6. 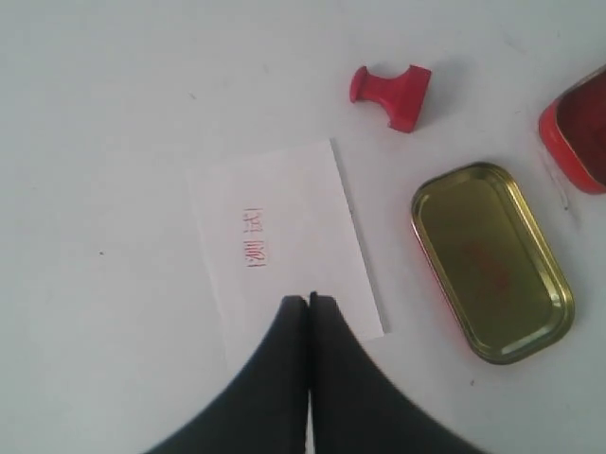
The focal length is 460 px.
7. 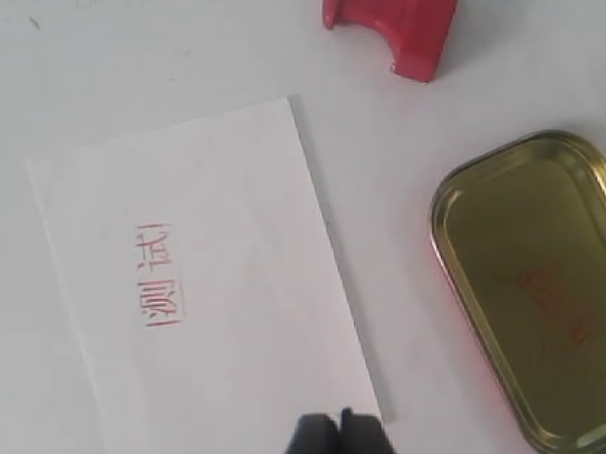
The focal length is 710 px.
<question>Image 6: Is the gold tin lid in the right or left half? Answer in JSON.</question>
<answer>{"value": "right"}</answer>
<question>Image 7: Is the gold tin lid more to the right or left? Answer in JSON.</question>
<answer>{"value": "right"}</answer>
